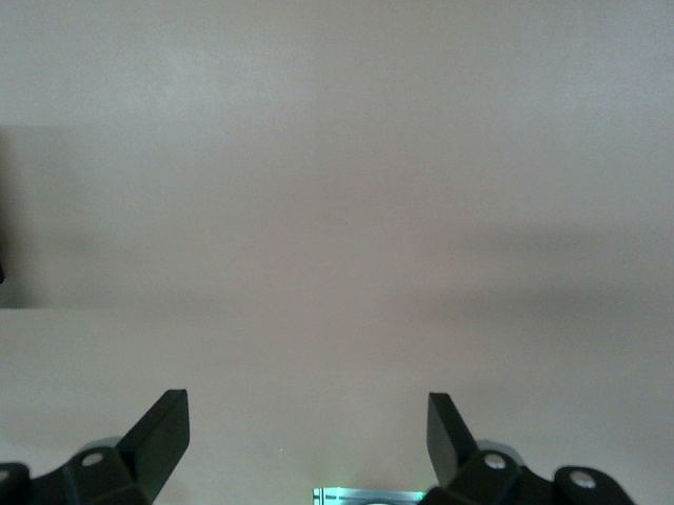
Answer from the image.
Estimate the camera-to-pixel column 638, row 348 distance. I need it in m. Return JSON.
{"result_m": 0.534}
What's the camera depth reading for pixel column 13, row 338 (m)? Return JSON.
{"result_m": 0.604}
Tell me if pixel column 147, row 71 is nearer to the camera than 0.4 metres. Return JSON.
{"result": false}
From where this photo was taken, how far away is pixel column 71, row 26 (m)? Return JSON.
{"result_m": 0.478}
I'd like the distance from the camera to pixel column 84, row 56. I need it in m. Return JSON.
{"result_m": 0.485}
